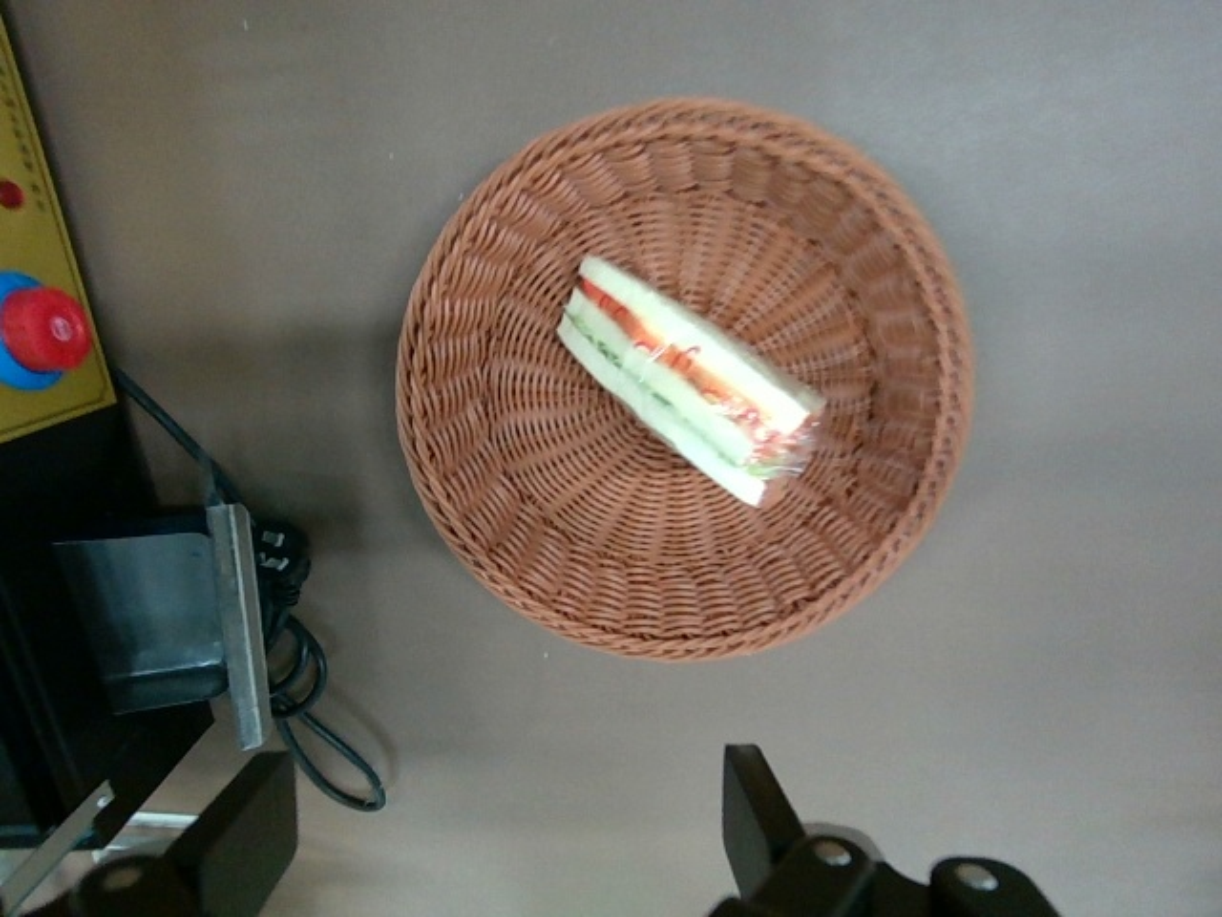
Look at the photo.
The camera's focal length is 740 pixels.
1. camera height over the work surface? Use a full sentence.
The camera is 42.7 cm above the work surface.
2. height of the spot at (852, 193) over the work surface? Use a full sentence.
Relative to the work surface, the height of the spot at (852, 193) is 5.3 cm.
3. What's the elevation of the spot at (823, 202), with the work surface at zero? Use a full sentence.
Measured up from the work surface, the spot at (823, 202) is at 3.9 cm.
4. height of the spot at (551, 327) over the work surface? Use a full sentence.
The spot at (551, 327) is 1.6 cm above the work surface.
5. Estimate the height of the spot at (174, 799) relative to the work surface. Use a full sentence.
Relative to the work surface, the height of the spot at (174, 799) is 0.0 cm.
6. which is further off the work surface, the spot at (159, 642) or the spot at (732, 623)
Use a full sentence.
Of the spot at (159, 642) and the spot at (732, 623), the spot at (159, 642) is higher.
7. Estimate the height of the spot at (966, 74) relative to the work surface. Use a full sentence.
Measured up from the work surface, the spot at (966, 74) is at 0.0 cm.
